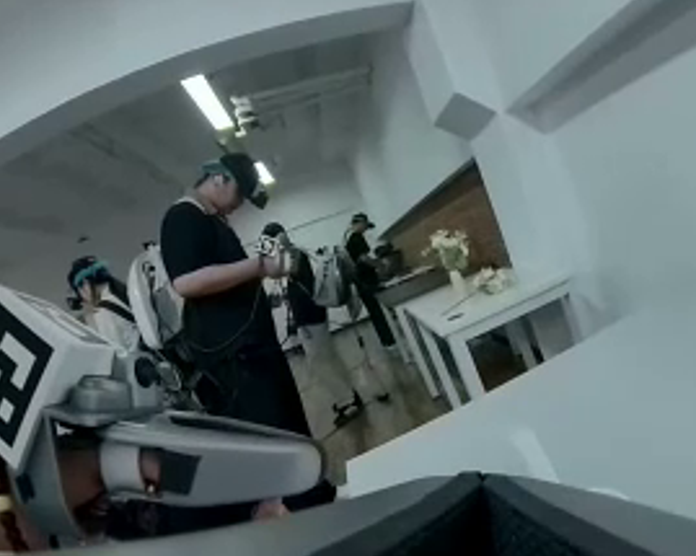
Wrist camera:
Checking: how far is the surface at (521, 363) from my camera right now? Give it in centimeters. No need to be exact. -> 237
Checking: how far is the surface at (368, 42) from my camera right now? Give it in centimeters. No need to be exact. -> 348
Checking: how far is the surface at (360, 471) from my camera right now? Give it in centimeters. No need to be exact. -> 61
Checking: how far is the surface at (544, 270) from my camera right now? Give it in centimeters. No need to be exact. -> 153
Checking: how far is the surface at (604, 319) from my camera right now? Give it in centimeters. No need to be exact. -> 150
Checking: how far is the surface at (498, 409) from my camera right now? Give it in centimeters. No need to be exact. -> 59
